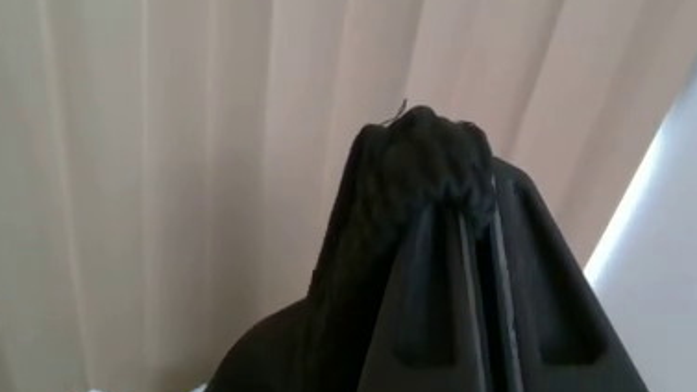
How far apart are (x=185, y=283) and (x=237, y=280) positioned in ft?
0.29

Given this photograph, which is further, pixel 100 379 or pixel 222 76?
pixel 100 379

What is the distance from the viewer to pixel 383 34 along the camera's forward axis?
0.79 meters

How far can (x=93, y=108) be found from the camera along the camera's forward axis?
2.749 ft

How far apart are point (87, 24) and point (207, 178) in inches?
10.42

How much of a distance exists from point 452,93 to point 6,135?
0.61m

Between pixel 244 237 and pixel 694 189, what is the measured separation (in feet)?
2.34

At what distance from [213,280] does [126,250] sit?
15.3cm

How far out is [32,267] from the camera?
101.4 cm

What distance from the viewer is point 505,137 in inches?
35.69

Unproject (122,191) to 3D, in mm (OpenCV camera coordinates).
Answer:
(-321, -6, 908)

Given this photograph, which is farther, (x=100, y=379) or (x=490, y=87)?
(x=100, y=379)

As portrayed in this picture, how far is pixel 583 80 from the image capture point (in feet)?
2.81

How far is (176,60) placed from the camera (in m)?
0.79

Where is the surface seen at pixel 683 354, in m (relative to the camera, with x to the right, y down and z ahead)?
(0.511, 0.242, 0.840)

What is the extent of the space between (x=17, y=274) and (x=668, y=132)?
1078 mm

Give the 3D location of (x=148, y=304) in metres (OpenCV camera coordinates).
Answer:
(-0.331, 0.184, 1.050)

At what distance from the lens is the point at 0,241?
3.151ft

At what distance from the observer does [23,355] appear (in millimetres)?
1105

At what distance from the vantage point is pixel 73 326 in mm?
1133

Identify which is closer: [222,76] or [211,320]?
[222,76]
